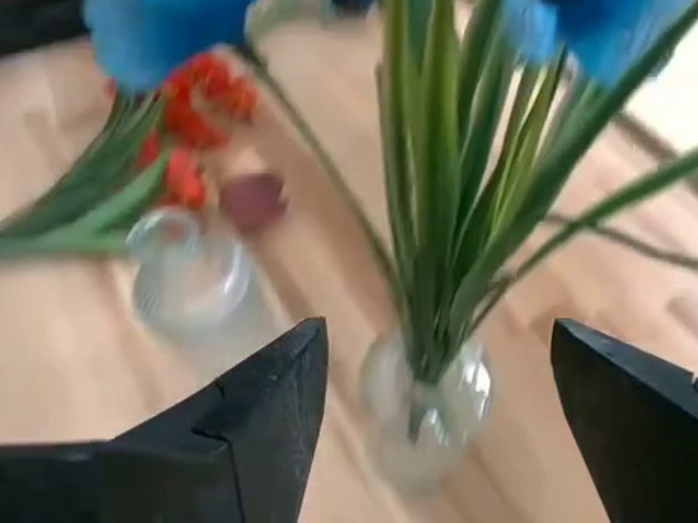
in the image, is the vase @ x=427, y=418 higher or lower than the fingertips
lower
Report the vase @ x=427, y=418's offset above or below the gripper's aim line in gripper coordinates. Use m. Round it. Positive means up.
-0.07
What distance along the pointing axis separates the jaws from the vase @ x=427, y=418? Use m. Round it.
0.05
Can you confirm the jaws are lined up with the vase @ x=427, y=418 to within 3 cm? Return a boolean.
false
